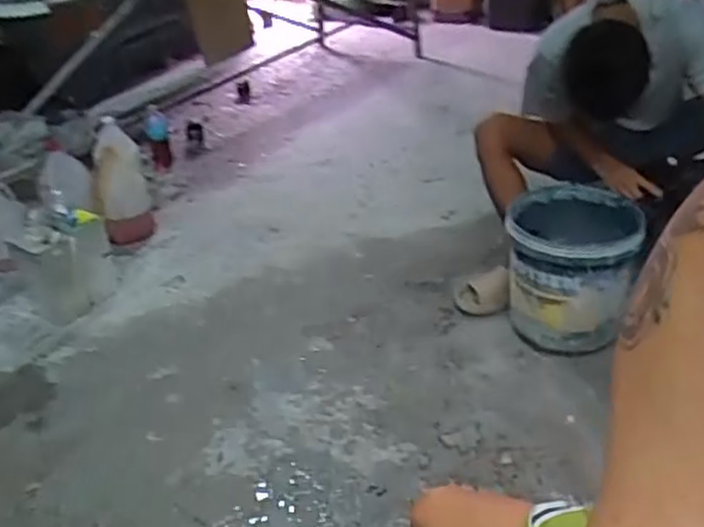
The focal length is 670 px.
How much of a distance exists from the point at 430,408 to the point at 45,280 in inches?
43.97

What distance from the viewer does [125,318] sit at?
6.303ft

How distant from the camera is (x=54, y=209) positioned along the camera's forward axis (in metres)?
1.906

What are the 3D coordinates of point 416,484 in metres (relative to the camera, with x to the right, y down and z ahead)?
(0.128, 0.438, 1.326)

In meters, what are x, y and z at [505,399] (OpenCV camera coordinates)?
(0.347, 0.309, 1.511)

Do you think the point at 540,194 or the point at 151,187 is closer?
the point at 540,194

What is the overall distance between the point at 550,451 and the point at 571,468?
0.051 metres

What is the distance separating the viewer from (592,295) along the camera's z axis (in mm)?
1496

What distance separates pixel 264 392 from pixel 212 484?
272 millimetres

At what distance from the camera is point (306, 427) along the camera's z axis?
1.470 meters

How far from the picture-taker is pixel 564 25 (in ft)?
5.108

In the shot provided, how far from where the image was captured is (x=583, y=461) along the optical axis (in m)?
1.338

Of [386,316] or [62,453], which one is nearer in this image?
[62,453]

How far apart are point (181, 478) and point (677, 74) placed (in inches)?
59.61

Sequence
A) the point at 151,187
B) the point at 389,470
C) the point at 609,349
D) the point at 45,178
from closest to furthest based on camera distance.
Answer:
the point at 389,470 → the point at 609,349 → the point at 45,178 → the point at 151,187

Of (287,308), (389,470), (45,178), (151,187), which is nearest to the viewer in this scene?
(389,470)

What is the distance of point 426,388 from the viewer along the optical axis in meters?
1.543

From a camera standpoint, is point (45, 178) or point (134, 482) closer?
point (134, 482)

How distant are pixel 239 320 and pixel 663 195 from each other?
1.182 m

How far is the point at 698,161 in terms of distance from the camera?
1.850 meters

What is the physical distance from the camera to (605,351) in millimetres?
1572

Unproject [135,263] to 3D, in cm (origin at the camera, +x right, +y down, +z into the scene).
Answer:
(-68.6, 0.2, 214.5)

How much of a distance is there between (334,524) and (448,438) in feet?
1.031
